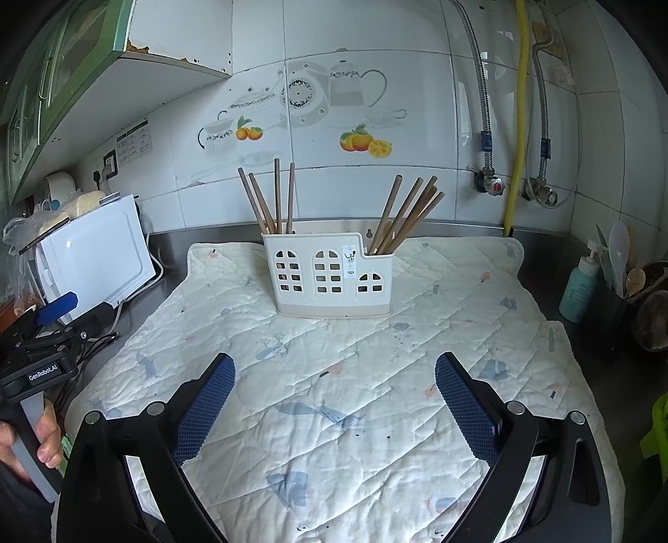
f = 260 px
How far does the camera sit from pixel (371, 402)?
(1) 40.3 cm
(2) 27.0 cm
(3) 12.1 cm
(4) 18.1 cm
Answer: 2
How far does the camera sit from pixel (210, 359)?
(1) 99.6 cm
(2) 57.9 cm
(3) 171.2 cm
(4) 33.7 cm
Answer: 4
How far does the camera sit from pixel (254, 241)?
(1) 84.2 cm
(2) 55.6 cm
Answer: 2
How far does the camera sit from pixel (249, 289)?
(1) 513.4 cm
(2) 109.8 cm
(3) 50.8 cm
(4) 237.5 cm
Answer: 3
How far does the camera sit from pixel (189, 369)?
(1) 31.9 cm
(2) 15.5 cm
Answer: 1
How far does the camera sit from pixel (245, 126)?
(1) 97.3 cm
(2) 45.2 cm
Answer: 2
